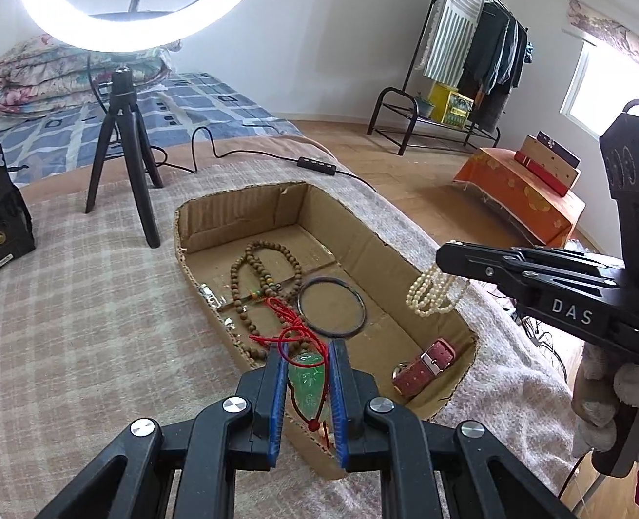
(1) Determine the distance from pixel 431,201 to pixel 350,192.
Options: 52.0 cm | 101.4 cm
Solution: 101.4 cm
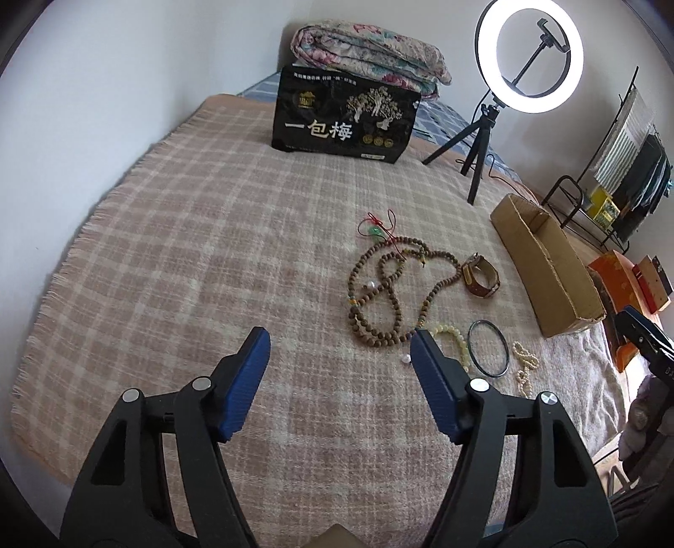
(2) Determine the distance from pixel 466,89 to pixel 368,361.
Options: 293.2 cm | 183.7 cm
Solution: 183.7 cm
